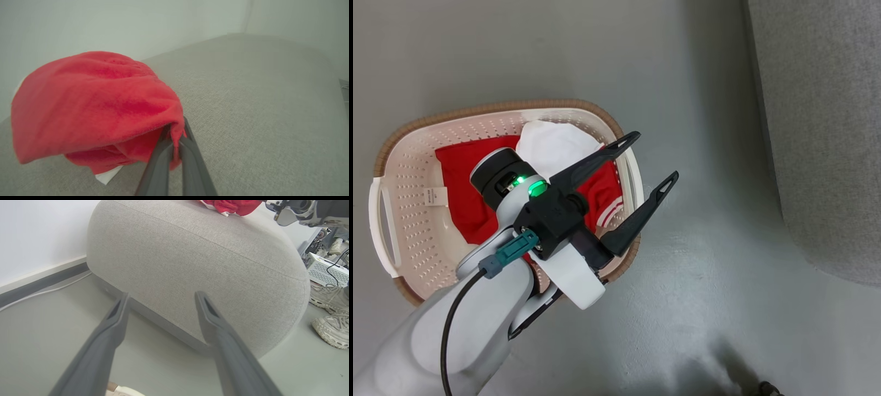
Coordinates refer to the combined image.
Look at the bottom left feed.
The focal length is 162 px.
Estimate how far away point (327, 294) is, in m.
0.881
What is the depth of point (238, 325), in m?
0.318
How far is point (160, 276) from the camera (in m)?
0.363
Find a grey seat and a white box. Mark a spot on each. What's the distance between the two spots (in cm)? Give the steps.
Grey seat: at (192, 255), depth ≈ 32.3 cm
White box: at (326, 273), depth ≈ 105.4 cm
Gap in the image plane ≈ 103.9 cm
Depth gap = 105.4 - 32.3 = 73.1 cm
Straight-line distance = sqrt(gap in the image plane^2 + depth gap^2) = sqrt(103.9^2 + 73.1^2) = 127.0 cm
